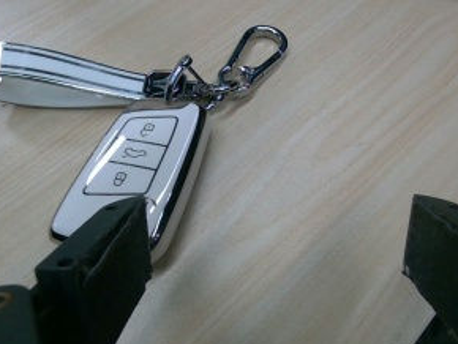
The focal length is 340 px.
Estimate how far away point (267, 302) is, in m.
0.11
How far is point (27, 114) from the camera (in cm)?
14.8
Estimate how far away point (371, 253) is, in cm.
11.9
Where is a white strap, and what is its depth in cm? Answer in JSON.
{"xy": [19, 74], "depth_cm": 13.2}
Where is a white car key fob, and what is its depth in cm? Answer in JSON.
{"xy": [142, 163], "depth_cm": 11.7}
